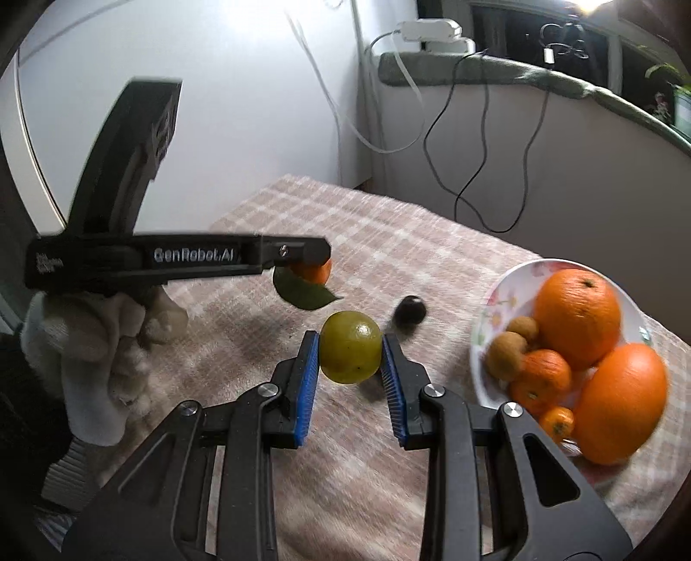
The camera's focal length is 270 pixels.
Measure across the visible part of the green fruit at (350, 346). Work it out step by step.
True size ≈ 3.4 cm
Opposite edges: (350, 310), (350, 383)
Size in the image = 383 - 310 = 73 px
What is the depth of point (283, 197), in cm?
37.3
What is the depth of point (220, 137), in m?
0.338
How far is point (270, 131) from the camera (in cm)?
40.2
